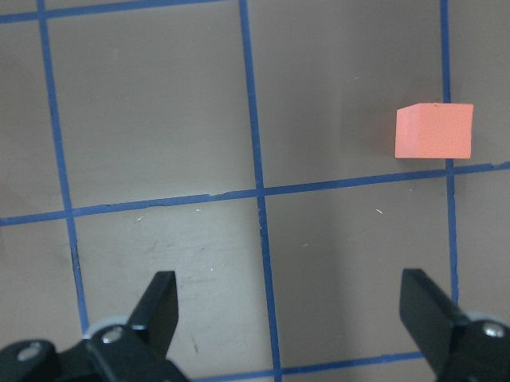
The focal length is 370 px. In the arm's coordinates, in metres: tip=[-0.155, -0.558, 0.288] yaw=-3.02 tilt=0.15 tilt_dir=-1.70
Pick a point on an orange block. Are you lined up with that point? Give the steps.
Orange block: pixel (433, 130)
Where the gripper would land: (267, 205)
Error right in the image ≈ 0.178 m
Error up in the image ≈ 0.085 m
Image right, in the arm's axes = (cos(yaw), sin(yaw)) = (cos(-3.02), sin(-3.02)) = (-0.993, -0.121)
Image up, in the arm's axes = (-sin(yaw), cos(yaw)) = (0.121, -0.993)
Move = error right × image right + error up × image up = 0.178 × (-0.993, -0.121) + 0.085 × (0.121, -0.993) = (-0.166, -0.106) m
Goal = tip + move = (-0.155, -0.558) + (-0.166, -0.106) = (-0.321, -0.664) m
Length of the move = √((-0.166)² + (-0.106)²) = 0.197 m
Lined up (within 0.02 m)? 0.197 ≥ 0.02, so no
